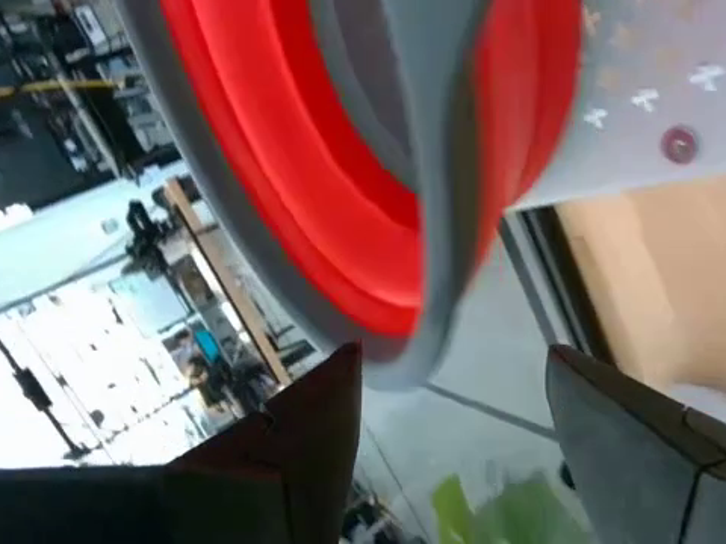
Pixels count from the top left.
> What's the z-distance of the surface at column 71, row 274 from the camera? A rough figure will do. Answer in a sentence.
The surface at column 71, row 274 appears at a camera distance of 10 feet.
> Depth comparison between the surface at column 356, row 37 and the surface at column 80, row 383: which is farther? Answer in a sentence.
Comparing how far the surface at column 356, row 37 and the surface at column 80, row 383 are from the camera, the farther is the surface at column 80, row 383.
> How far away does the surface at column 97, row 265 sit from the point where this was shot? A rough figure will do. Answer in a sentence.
The camera's distance to the surface at column 97, row 265 comes out to 10 feet.
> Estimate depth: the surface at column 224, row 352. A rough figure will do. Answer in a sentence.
The range from the camera to the surface at column 224, row 352 is 9 feet.
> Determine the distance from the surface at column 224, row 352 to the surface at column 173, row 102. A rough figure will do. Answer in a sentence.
The actual distance between the surface at column 224, row 352 and the surface at column 173, row 102 is close to 9 feet.
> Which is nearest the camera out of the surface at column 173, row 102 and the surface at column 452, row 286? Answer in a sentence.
The nearer to the camera, of the surface at column 173, row 102 and the surface at column 452, row 286, is the surface at column 452, row 286.
